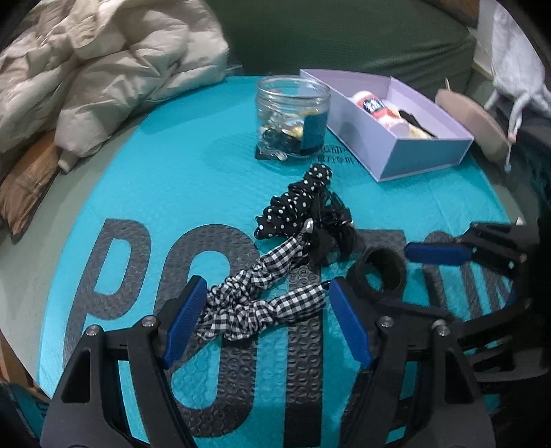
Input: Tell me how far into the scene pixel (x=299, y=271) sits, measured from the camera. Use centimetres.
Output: approximately 15.5 cm
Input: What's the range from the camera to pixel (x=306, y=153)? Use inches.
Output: approximately 8.4 in
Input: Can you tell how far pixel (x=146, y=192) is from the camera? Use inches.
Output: approximately 8.0 in
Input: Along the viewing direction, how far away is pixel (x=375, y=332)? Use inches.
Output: approximately 2.7 in
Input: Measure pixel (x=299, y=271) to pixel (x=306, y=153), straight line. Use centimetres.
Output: approximately 12.4 cm
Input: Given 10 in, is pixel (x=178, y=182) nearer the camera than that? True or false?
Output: true
